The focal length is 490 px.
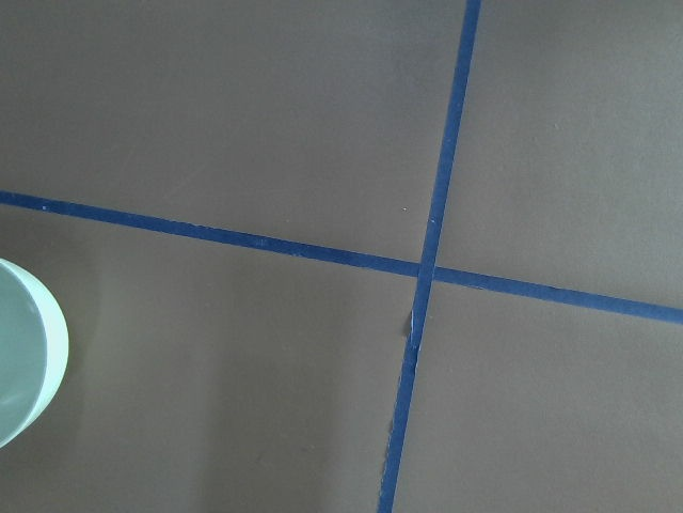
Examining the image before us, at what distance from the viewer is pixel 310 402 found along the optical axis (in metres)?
0.350

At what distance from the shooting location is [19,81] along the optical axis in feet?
1.234

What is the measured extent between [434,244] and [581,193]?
0.107 m

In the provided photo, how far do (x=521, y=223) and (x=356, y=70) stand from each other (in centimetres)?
16.1

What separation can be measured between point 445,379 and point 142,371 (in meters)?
0.218

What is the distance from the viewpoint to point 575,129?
34.5 centimetres

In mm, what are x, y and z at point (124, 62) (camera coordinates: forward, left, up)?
(371, 164, 145)

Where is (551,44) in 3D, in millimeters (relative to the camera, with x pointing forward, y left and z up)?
(349, -147, 149)

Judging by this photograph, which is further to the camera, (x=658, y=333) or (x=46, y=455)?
(x=46, y=455)

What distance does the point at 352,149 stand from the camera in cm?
35.5

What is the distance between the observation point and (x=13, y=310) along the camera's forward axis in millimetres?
361

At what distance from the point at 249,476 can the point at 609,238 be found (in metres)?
0.302

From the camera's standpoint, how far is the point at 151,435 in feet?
1.169

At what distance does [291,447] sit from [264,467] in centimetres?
2.5

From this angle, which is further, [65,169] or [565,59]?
[65,169]

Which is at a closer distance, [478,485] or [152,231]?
[478,485]

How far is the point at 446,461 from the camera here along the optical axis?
34.2 cm

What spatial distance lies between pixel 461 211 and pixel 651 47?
6.89 inches

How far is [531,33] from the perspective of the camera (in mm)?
350

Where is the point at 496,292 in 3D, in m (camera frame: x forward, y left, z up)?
(0.344, -0.107, -0.026)

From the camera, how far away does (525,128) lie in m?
0.348
